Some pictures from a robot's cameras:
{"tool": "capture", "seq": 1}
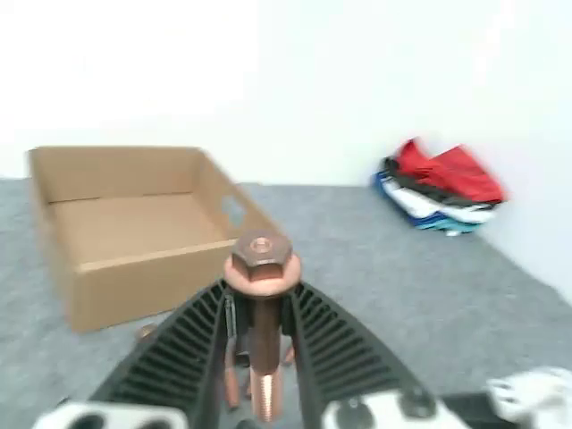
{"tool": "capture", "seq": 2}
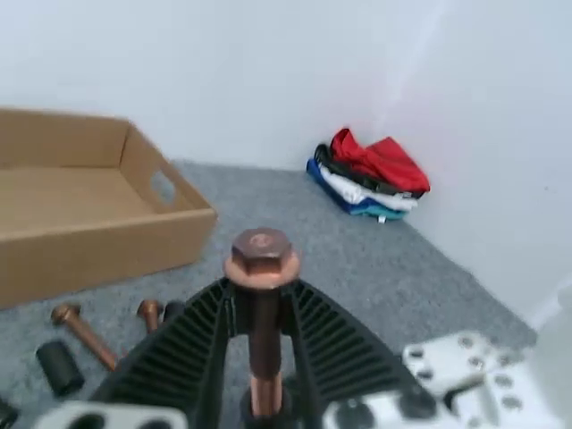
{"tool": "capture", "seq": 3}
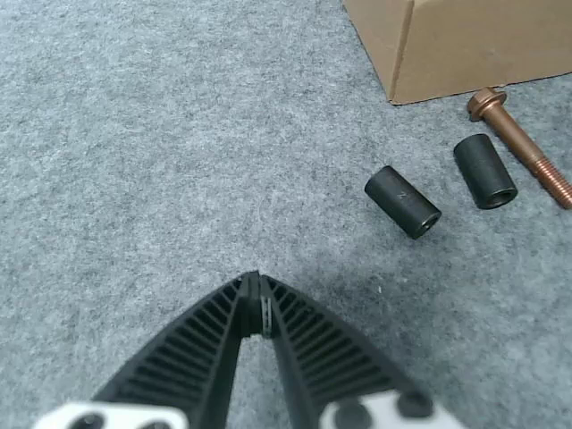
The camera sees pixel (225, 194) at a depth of 21.2 cm.
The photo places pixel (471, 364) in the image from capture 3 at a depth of 16.5 cm.
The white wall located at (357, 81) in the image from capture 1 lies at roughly 60.6 cm from the camera.
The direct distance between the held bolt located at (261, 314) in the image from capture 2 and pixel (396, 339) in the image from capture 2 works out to 38.1 cm.
